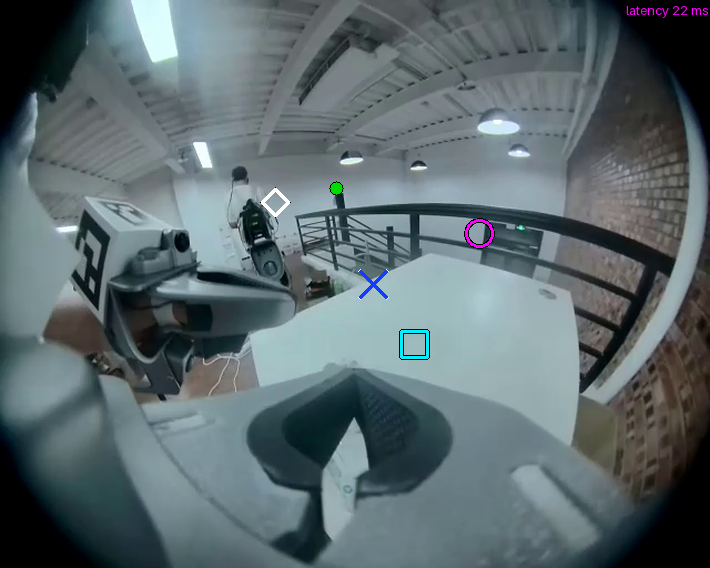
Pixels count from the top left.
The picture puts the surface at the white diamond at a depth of three hundred eighty-eight centimetres.
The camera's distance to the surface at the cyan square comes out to thirty-one centimetres.
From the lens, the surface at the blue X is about fifty-five centimetres away.
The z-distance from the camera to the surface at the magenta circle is four hundred ninety-one centimetres.
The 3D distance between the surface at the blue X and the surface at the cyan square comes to twenty-eight centimetres.
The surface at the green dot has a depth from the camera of four hundred sixty-five centimetres.
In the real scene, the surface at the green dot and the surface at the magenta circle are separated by five hundred one centimetres, point to point.
